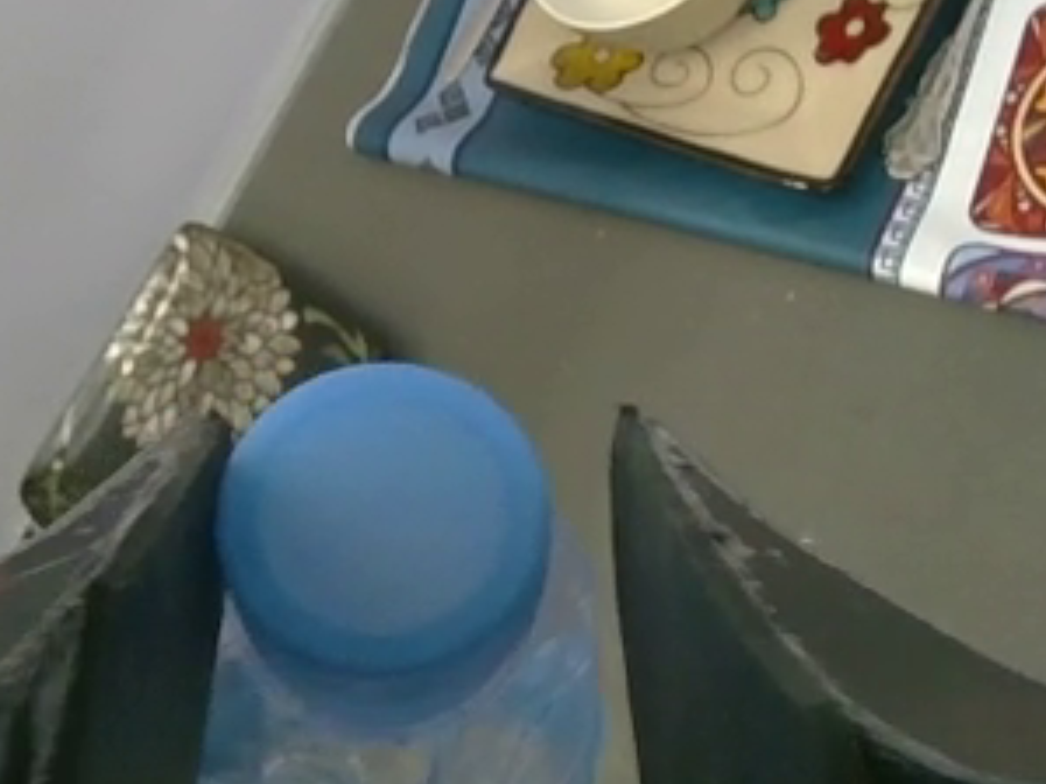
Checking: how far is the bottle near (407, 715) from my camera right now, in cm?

Roughly 13 cm.

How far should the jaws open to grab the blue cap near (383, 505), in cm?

Around 3 cm across.

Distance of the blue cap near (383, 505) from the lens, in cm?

Approximately 13 cm.

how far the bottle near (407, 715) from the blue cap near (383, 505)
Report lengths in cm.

Roughly 2 cm in a straight line.

